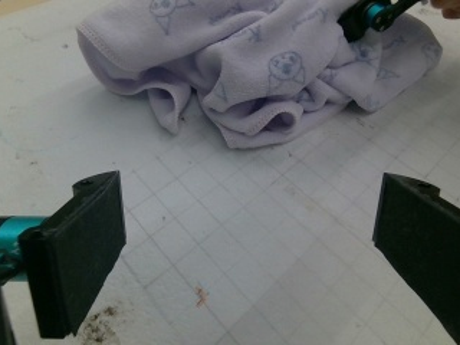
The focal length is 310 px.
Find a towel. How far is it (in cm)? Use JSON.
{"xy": [252, 65], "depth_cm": 20.3}
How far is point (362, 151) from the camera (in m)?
0.241
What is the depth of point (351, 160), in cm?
23.6
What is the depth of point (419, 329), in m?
0.169
